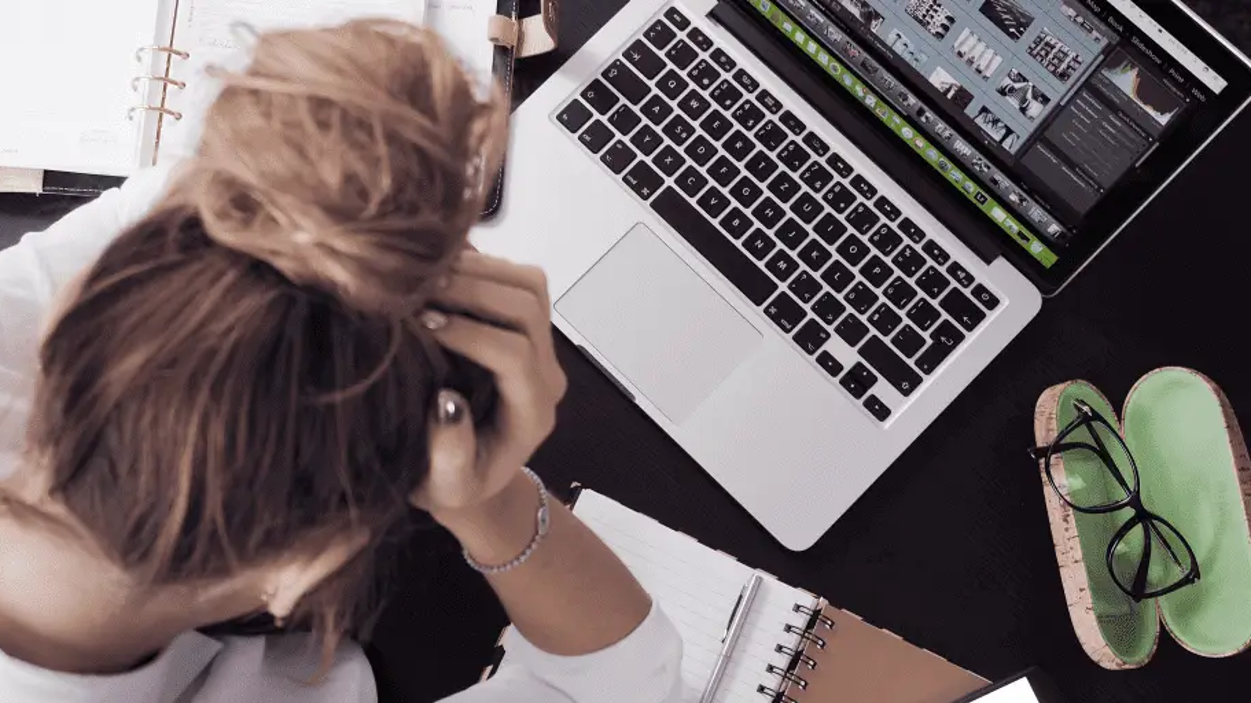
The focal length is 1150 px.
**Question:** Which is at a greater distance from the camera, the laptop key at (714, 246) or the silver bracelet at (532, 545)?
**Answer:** the laptop key

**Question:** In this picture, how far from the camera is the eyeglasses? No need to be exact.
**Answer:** 28 inches

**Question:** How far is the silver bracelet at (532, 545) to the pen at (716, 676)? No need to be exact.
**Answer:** 6 inches

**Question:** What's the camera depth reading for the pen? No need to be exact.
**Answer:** 27 inches

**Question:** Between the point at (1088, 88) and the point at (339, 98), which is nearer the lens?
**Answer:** the point at (339, 98)

